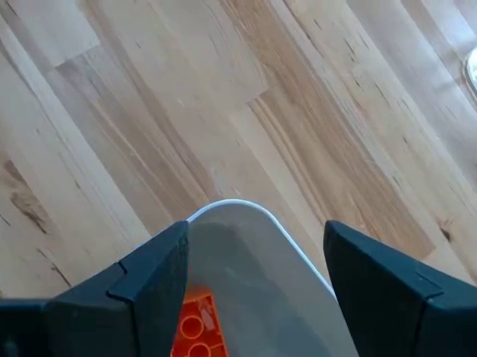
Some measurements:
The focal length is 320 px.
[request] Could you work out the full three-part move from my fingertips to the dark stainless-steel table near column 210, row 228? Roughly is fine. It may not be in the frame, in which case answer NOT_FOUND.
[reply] NOT_FOUND
